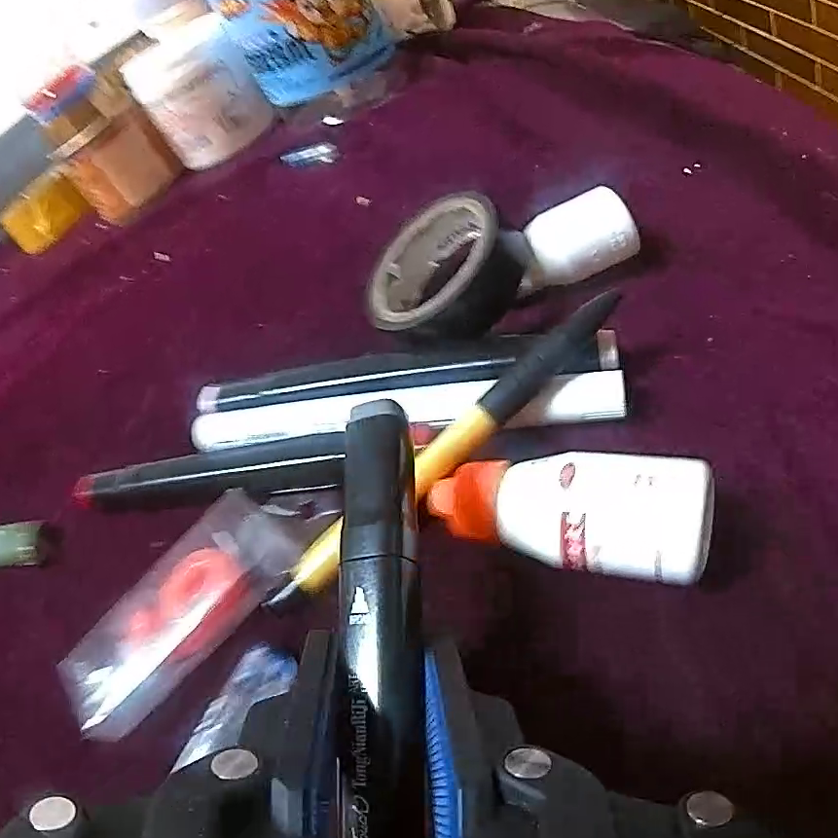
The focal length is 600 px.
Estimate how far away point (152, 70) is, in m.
0.33
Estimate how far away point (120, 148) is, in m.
0.36
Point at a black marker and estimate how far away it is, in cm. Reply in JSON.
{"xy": [374, 556], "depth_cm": 12.0}
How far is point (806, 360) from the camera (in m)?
0.14
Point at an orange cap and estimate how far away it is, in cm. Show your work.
Pixel: (475, 501)
Endpoints: (459, 537), (471, 462)
Span in the image = √((471 - 459)² + (537 - 462)²) = 76 px
Actual span ≈ 1.9 cm
Distance from the camera = focal length × actual span / span in the image = 600 × 1.9 / 76 = 15.0 cm
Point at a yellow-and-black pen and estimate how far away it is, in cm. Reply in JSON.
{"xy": [486, 419], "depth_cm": 15.1}
